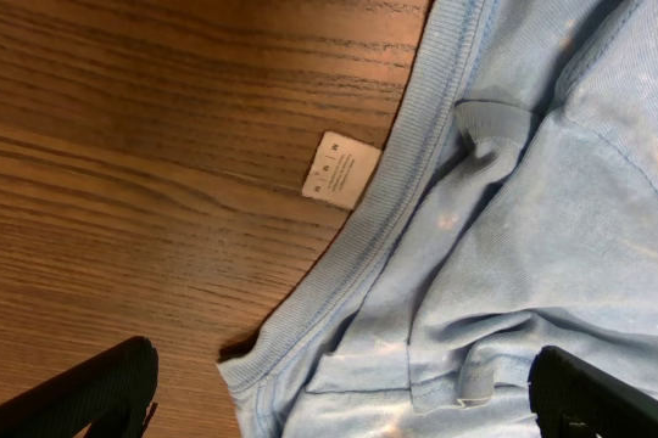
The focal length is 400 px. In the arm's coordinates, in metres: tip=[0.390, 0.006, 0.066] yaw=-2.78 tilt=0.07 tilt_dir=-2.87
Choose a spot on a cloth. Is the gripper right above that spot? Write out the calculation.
Cloth: pixel (537, 232)
Where the gripper would land: (332, 222)
Gap right in the picture ≈ 0.086 m
Gap up in the picture ≈ -0.006 m
Picture right, in the arm's axes = (cos(yaw), sin(yaw)) = (cos(-2.78), sin(-2.78)) = (-0.935, -0.354)
Picture up, in the arm's axes = (-sin(yaw), cos(yaw)) = (0.354, -0.935)
Move = gap right × picture right + gap up × picture up = 0.086 × (-0.935, -0.354) + (-0.006) × (0.354, -0.935) = (-0.083, -0.025) m
Target = tip + move = (0.390, 0.006) + (-0.083, -0.025) = (0.307, -0.019) m
Length of the move = √((-0.083)² + (-0.025)²) = 0.087 m
Lined up (within 0.02 m)? 0.087 ≥ 0.02, so no
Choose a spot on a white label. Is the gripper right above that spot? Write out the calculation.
White label: pixel (346, 157)
Where the gripper would land: (332, 222)
Gap right in the picture ≈ 0.005 m
Gap up in the picture ≈ 0.028 m
Picture right, in the arm's axes = (cos(yaw), sin(yaw)) = (cos(-2.78), sin(-2.78)) = (-0.935, -0.354)
Picture up, in the arm's axes = (-sin(yaw), cos(yaw)) = (0.354, -0.935)
Move = gap right × picture right + gap up × picture up = 0.005 × (-0.935, -0.354) + 0.028 × (0.354, -0.935) = (0.005, -0.028) m
Target = tip + move = (0.390, 0.006) + (0.005, -0.028) = (0.395, -0.022) m
Length of the move = √(0.005² + (-0.028)²) = 0.028 m
Lined up (within 0.02 m)? 0.028 ≥ 0.02, so no
